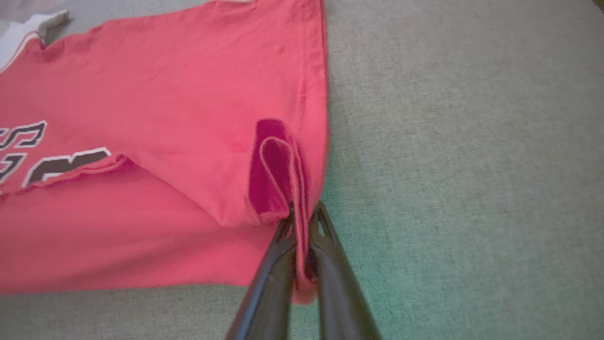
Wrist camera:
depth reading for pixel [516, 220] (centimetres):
12.4
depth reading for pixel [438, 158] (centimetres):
13.8
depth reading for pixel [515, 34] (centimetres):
16.1
